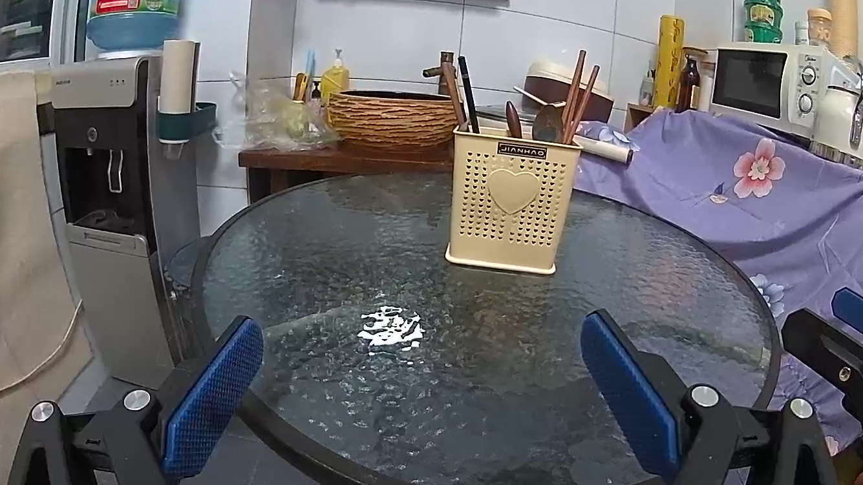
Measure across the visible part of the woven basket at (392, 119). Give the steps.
Real span ≈ 14.9 cm
Edge pixels: (389, 150), (392, 91)
Span in pixels = √((392 − 389)² + (150 − 91)²) = 59 px
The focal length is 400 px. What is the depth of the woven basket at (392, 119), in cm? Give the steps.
Depth = focal length × real span ÷ span in pixels = 400 × 14.9 ÷ 59 = 101.0 cm
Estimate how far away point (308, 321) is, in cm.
33.6
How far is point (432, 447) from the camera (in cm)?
21.6
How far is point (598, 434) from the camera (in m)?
0.223
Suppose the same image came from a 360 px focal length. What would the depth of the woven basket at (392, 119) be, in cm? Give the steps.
Depth = focal length × real span ÷ span in pixels = 360 × 14.9 ÷ 59 = 90.9 cm
